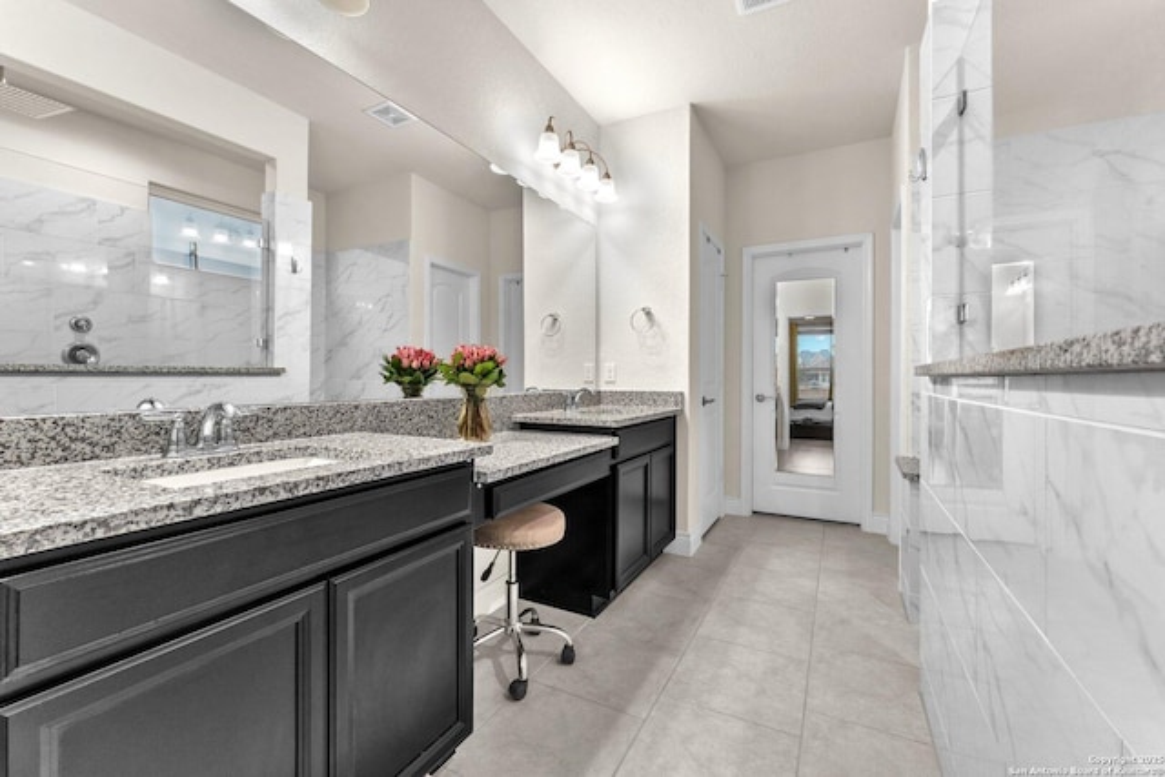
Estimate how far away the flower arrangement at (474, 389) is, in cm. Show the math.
Endpoints: (473, 344), (473, 440)
Physical span ~ 37.2 cm
Apparent span = 440 - 344 = 96 px
Focal length ~ 510 px
Distance from the camera = focal length * physical span / apparent span = 510 * 37.2 / 96 = 197.6 cm
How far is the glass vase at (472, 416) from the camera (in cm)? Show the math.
Endpoints: (474, 391), (474, 441)
Physical span ~ 19.4 cm
Apparent span = 441 - 391 = 50 px
Distance from the camera = focal length * physical span / apparent span = 510 * 19.4 / 50 = 197.9 cm
